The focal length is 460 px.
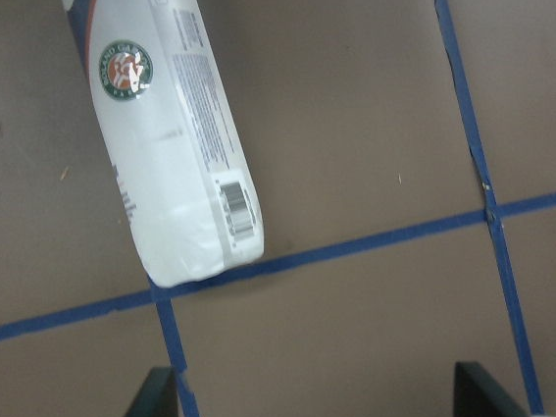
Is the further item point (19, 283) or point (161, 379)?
point (19, 283)

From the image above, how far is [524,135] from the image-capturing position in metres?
0.329

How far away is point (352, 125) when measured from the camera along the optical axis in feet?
1.038

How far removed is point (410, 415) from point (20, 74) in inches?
13.74

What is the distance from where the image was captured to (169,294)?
30.2cm

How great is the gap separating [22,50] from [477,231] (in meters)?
0.331

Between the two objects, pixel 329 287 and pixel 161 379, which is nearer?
pixel 161 379

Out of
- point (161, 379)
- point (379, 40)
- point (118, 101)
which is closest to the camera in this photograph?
point (161, 379)

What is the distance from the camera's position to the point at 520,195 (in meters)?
0.328

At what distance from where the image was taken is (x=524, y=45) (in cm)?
32.9

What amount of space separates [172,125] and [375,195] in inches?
5.95

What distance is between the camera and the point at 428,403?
320 millimetres

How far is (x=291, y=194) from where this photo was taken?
31.1cm

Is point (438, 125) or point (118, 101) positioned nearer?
point (118, 101)

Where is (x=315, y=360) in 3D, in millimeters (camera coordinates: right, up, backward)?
(26, -104, -312)

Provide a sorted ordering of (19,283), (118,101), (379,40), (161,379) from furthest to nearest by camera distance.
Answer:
(379,40), (19,283), (118,101), (161,379)

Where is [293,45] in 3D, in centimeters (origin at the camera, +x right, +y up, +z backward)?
(1.1, 11.1, -31.2)

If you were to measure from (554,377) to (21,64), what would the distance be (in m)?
0.428

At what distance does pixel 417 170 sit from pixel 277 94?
11.1 centimetres

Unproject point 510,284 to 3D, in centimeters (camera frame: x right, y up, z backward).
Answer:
(16.7, -5.4, -32.6)

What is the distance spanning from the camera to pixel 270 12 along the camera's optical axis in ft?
1.020

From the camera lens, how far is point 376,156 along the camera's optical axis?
1.043 feet
